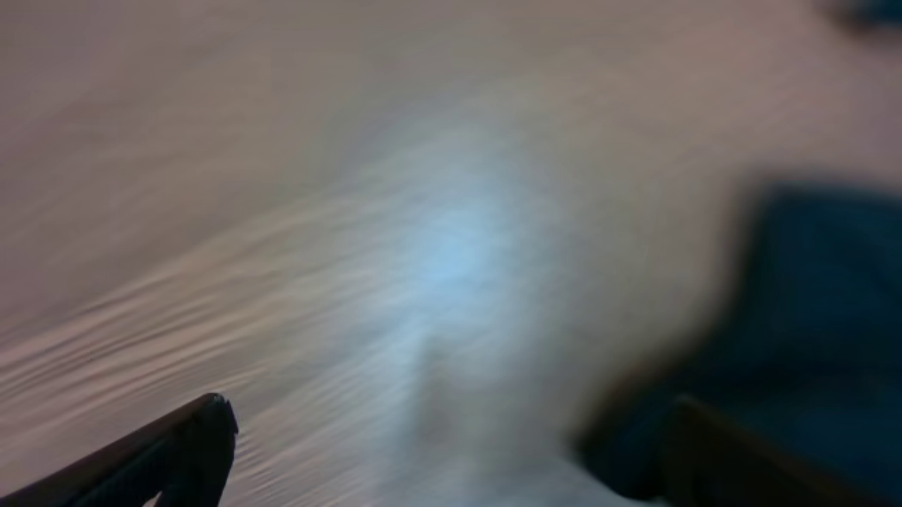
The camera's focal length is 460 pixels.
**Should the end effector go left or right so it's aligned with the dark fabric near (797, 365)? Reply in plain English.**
right

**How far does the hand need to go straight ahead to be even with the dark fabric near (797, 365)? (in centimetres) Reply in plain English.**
Roughly 8.8 cm.

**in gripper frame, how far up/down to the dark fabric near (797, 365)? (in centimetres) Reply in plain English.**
Shift 5.6 cm down.

